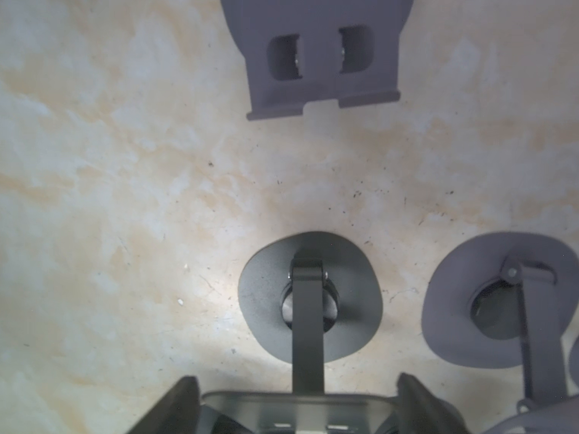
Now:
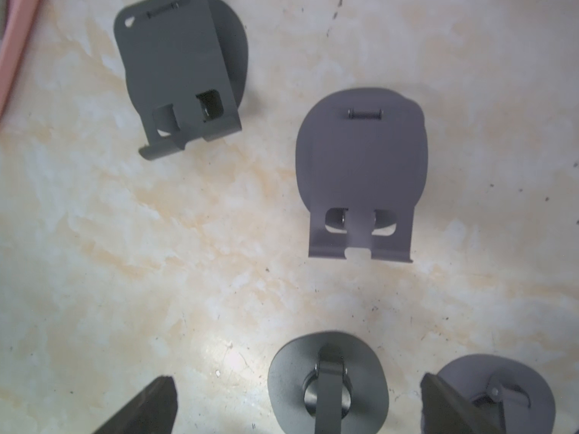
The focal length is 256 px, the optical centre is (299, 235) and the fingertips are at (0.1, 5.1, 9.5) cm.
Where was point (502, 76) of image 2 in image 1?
out of view
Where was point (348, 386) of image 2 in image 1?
[333, 293]
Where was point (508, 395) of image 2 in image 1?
[529, 274]
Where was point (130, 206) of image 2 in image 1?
[4, 102]
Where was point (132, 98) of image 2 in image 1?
out of view
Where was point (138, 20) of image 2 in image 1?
out of view
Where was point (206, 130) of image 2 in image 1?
out of view
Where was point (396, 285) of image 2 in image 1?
[383, 156]
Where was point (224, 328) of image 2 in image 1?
[174, 249]
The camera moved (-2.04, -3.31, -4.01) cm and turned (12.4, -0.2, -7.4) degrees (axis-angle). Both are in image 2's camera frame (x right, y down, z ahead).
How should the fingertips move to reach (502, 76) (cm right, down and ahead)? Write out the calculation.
Match in image 1: out of view, so can't triangulate
Estimated depth: about 15.1 cm
Right of the camera: about 12.0 cm
Down from the camera: about -8.8 cm
Offset = (right, down, depth) - fingertips = (12.0, -8.8, 15.1) - (0.1, 5.1, 9.5) = (11.9, -13.9, 5.6) cm
Between the fingers? no
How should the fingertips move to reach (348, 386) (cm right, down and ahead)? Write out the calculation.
Match in image 1: (333, 293)
Lens distortion: small, but non-square pixels can throw off triangulation
Estimated depth: about 17.1 cm
Right of the camera: about 3.3 cm
Down from the camera: about 9.4 cm
Offset = (right, down, depth) - fingertips = (3.3, 9.4, 17.1) - (0.1, 5.1, 9.5) = (3.2, 4.3, 7.6) cm
Between the fingers? no
